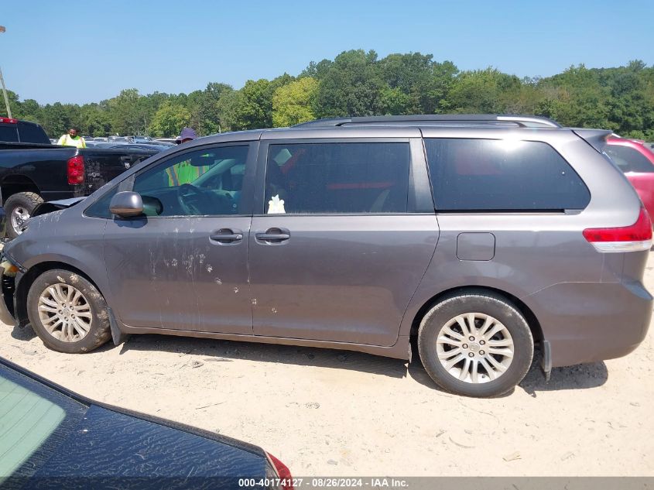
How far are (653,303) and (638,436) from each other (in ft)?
2.76

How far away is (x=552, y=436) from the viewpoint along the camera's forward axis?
3.10 m

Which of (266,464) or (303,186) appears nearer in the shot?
(266,464)

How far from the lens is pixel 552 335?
11.0ft

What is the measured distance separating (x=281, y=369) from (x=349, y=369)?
536 millimetres

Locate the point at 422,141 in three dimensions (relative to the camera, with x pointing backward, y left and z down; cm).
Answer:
(-360, -67, -73)

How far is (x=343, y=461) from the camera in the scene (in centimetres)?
290

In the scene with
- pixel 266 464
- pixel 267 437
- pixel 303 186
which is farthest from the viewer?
pixel 303 186

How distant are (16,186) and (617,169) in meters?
8.60

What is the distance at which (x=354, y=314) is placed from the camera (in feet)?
11.9

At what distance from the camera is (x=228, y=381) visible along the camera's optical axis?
151 inches

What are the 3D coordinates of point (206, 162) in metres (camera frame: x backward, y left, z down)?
(-4.13, 0.98, -0.67)

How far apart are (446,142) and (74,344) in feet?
11.3

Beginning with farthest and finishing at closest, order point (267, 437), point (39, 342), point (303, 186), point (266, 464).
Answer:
1. point (39, 342)
2. point (303, 186)
3. point (267, 437)
4. point (266, 464)

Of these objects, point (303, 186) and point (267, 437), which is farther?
point (303, 186)

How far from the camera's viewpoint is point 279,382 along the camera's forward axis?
12.5 feet

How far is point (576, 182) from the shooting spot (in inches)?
132

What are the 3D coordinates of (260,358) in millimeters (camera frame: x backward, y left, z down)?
(-4203, 550, 940)

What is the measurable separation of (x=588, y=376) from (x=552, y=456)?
3.84 feet

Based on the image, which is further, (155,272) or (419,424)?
(155,272)

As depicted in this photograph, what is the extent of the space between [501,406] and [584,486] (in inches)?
32.0

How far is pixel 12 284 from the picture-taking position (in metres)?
4.46

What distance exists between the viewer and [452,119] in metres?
4.08
